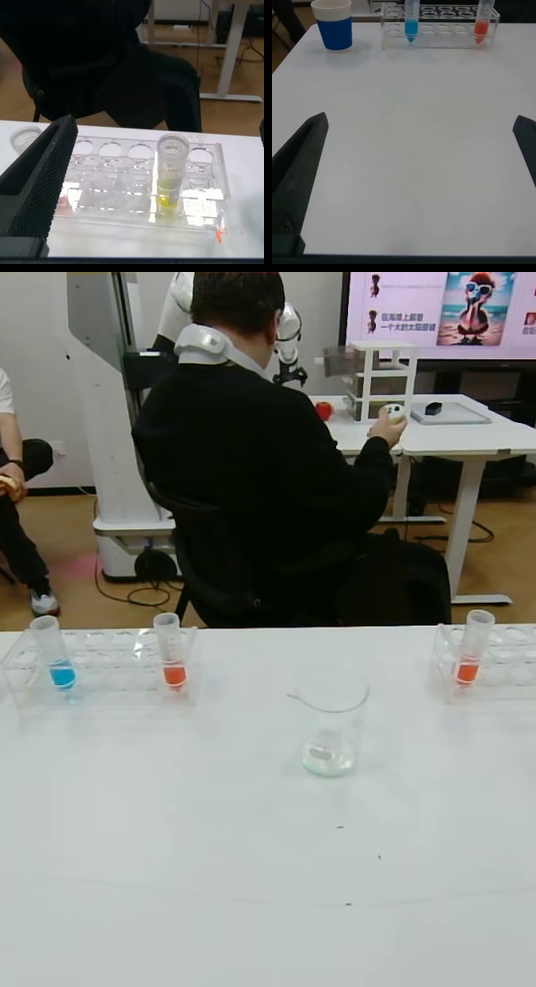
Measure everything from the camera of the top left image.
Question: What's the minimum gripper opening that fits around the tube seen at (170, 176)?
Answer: 3 cm

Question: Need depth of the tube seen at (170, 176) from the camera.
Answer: 24 cm

